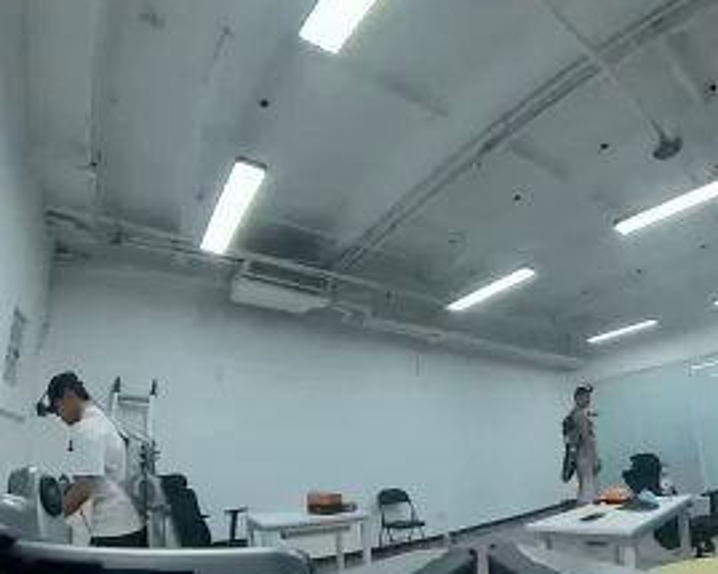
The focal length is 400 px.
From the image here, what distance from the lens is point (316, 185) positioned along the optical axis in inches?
147.80

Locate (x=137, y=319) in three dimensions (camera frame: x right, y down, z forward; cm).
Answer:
(-235.0, 28.2, 427.9)

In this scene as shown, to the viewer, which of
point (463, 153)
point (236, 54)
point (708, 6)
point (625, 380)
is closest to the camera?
point (708, 6)

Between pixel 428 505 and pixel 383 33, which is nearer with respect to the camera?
pixel 383 33

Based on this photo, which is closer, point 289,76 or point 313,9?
point 313,9

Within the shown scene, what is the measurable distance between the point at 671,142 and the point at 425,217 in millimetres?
2803

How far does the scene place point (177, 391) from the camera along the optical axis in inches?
164.85

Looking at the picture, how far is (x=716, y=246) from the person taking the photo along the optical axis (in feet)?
14.024

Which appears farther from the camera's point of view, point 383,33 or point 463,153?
point 463,153

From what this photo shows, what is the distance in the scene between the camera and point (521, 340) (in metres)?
6.476

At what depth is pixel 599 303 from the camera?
6.513 m

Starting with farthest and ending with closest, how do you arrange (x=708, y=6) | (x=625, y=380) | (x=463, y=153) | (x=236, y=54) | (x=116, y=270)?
(x=625, y=380), (x=116, y=270), (x=463, y=153), (x=236, y=54), (x=708, y=6)

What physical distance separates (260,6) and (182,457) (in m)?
3.884

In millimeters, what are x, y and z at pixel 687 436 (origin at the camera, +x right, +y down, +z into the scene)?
(5180, 2351, 4726)

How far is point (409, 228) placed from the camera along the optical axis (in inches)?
185.93

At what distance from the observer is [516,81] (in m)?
2.498

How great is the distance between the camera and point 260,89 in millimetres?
2789

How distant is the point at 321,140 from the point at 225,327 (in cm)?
245.0

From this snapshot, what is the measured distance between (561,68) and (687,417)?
19.342 ft

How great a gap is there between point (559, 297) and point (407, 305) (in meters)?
2.895

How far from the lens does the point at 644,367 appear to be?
18.956 ft

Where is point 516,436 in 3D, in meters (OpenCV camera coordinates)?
(2.496, 2.449, 5.915)

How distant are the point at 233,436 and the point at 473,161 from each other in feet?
11.887
